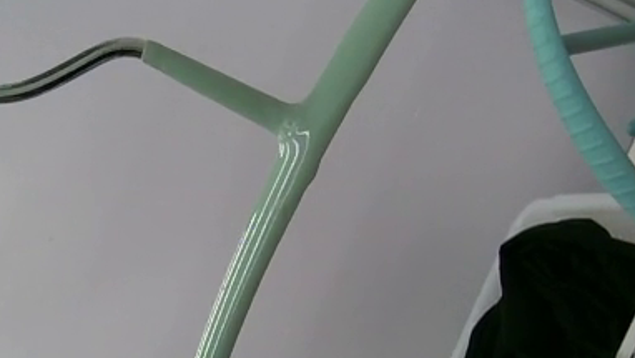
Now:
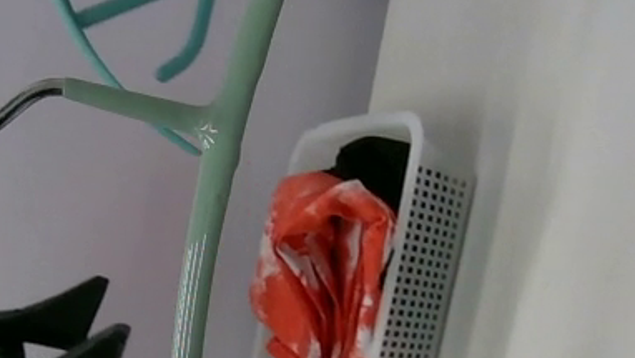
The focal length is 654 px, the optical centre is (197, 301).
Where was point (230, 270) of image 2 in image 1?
[420, 320]
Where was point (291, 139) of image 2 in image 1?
[515, 203]
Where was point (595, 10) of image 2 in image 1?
out of view
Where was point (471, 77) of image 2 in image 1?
out of view
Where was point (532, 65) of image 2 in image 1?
out of view
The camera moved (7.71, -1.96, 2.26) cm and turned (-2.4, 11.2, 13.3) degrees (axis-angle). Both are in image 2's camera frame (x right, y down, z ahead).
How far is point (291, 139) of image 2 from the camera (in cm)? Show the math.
Match in image 1: (515, 203)
Lens distortion: small
With the camera's turn undone = (515, 203) rotated by (2.4, -11.2, -13.3) degrees = (341, 130)
Shift in x = 341 - 291 = 50 px
Pixels from centre = 341 - 197 = 144 px
Depth = (focal length × move right - pixels from centre × move ahead) / shift = (654 × 7.71 - 144 × 2.26) / 50 = (5042.34 - 325.44) / 50 = 4716.9 / 50 = 94.3 cm
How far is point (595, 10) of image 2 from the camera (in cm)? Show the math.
Match in image 1: out of view, so can't triangulate
Depth ≈ 55.2 cm
